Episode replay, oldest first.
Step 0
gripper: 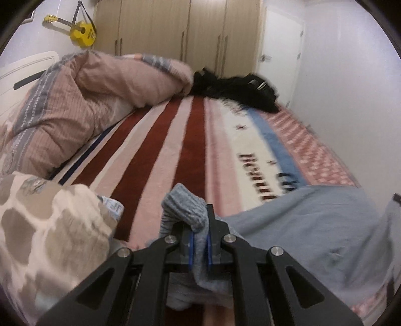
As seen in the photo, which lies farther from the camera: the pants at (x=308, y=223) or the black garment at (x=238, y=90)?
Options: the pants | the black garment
the black garment
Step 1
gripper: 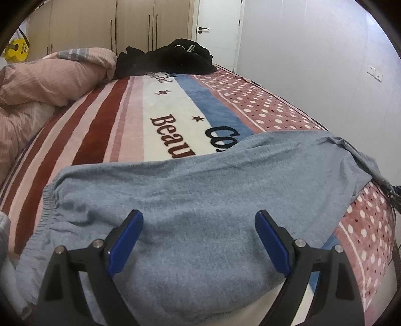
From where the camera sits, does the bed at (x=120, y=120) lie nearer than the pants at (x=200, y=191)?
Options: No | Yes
No
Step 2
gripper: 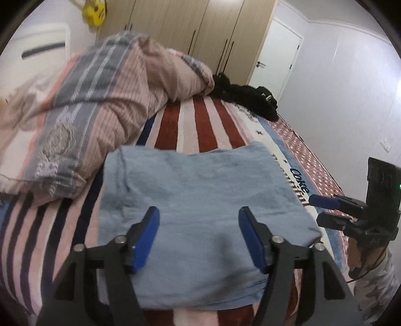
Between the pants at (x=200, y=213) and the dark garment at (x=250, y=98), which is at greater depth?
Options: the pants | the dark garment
the dark garment
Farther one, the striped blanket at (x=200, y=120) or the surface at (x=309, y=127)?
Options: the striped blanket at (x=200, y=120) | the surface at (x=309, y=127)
the surface at (x=309, y=127)
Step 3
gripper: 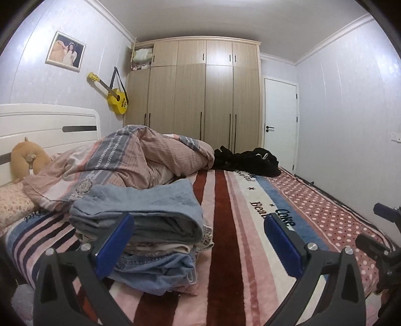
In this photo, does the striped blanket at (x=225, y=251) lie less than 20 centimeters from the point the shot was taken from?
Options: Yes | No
No
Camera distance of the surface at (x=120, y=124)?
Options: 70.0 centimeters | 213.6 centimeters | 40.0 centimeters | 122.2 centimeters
213.6 centimeters
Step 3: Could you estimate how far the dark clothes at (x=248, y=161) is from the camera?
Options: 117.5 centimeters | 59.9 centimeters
117.5 centimeters
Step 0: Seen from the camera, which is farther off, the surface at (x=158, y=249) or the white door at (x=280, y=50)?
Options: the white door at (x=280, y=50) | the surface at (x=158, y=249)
the white door at (x=280, y=50)
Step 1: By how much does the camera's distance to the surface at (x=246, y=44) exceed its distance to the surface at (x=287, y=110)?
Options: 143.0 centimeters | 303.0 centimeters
143.0 centimeters
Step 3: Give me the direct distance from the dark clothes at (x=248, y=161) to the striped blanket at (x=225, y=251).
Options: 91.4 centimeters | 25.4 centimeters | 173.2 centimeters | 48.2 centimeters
91.4 centimeters
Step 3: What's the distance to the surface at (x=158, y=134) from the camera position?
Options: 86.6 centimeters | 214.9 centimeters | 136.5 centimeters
86.6 centimeters
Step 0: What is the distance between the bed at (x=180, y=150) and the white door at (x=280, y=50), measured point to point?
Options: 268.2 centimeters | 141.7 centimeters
268.2 centimeters
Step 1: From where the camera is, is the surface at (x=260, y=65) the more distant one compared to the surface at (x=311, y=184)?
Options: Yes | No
Yes
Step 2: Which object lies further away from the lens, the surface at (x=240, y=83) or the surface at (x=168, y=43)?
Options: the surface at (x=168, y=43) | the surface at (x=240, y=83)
the surface at (x=240, y=83)
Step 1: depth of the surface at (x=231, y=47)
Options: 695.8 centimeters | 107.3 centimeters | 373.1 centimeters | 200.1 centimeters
200.1 centimeters
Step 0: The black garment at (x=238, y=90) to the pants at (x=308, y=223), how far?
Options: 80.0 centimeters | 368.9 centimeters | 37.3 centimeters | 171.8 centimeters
80.0 centimeters
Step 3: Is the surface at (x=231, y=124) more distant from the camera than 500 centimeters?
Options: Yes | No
No
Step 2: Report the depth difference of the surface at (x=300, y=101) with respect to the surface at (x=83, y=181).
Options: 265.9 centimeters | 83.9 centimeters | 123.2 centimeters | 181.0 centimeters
181.0 centimeters
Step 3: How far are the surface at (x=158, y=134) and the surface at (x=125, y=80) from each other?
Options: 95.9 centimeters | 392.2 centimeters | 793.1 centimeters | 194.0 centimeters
194.0 centimeters
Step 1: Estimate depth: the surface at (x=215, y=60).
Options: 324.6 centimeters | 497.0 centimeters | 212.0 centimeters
212.0 centimeters
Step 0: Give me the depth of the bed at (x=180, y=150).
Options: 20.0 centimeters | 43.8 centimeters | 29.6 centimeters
43.8 centimeters
